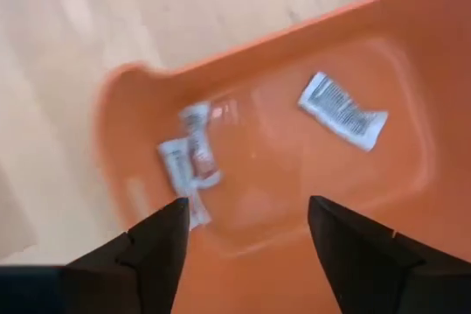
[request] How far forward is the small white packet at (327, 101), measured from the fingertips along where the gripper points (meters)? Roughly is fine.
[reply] around 0.10 m
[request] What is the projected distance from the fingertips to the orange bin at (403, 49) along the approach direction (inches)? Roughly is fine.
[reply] around 4 in
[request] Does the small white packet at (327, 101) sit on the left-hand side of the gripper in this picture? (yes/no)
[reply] no
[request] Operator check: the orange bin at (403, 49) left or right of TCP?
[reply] right
